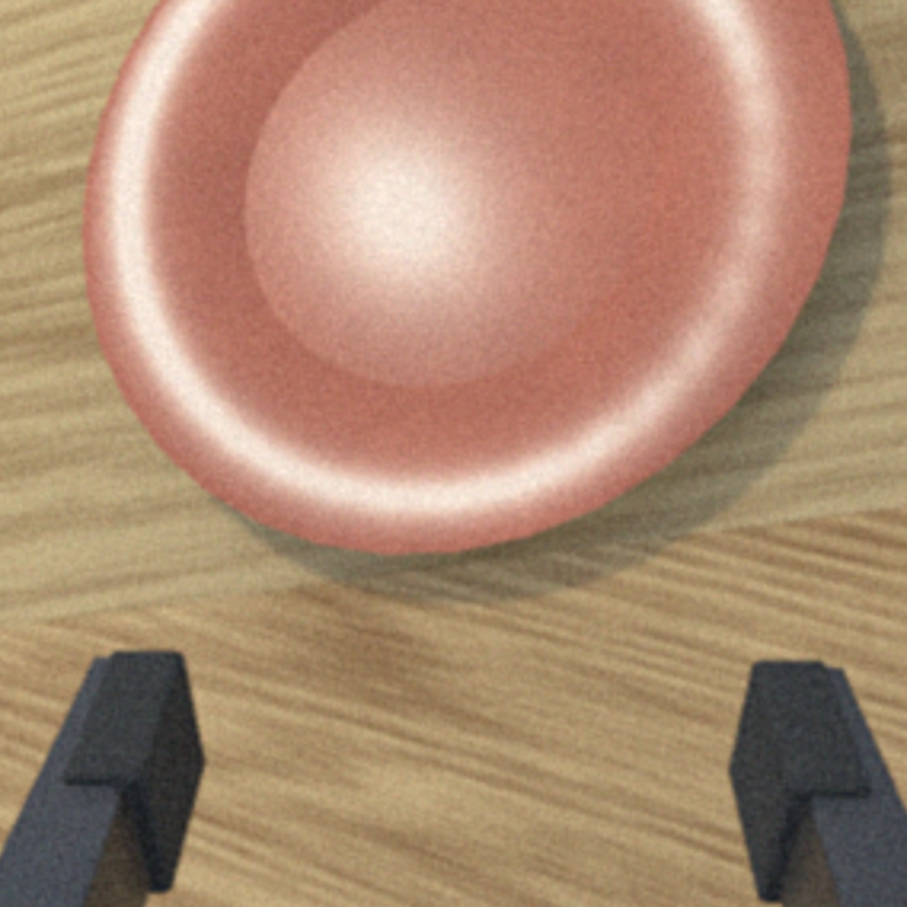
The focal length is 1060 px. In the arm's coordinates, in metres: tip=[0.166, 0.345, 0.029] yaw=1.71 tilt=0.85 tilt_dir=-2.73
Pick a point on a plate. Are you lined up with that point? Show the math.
Plate: at (464, 183)
Spot straight below the gripper: (604, 700)
Offset right in the picture ≈ -0.030 m
Offset up in the picture ≈ 0.116 m
Picture right, in the arm's axes = (cos(yaw), sin(yaw)) = (cos(1.71), sin(1.71)) = (-0.139, 0.990)
Picture up, in the arm's axes = (-sin(yaw), cos(yaw)) = (-0.990, -0.139)
Move = offset right × picture right + offset up × picture up = -0.030 × (-0.139, 0.990) + 0.116 × (-0.990, -0.139) = (-0.111, -0.046) m
Target = tip + move = (0.166, 0.345) + (-0.111, -0.046) = (0.055, 0.299) m
Length of the move = √((-0.111)² + (-0.046)²) = 0.120 m
Lined up (within 0.02 m)? 0.120 ≥ 0.02, so no
